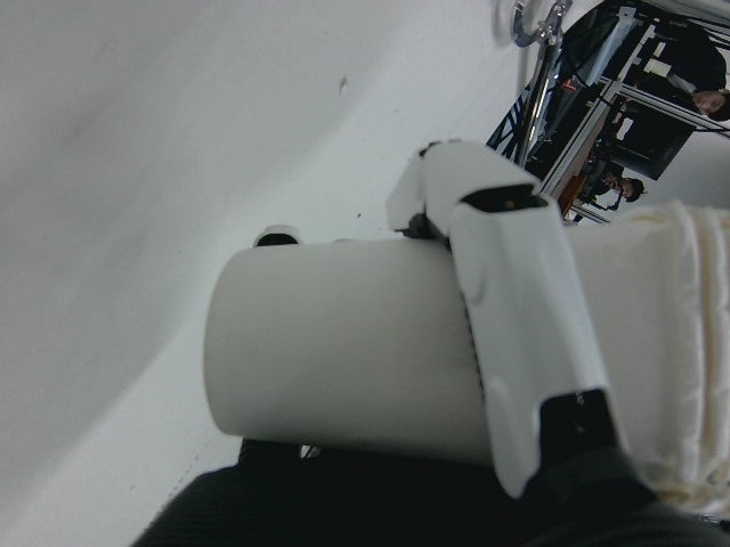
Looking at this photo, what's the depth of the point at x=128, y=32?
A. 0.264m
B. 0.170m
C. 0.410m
B.
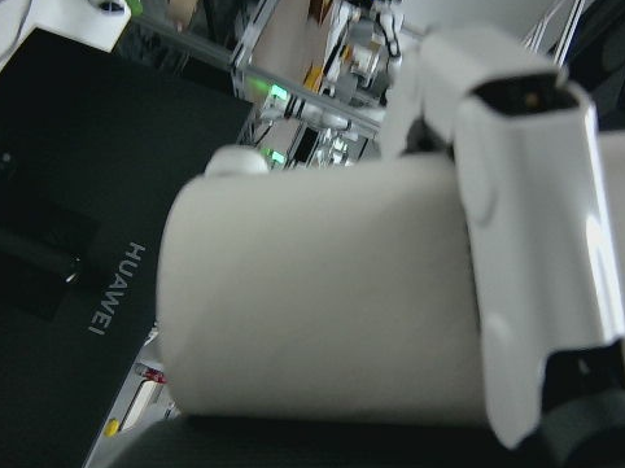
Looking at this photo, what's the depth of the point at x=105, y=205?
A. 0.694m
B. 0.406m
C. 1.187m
A.
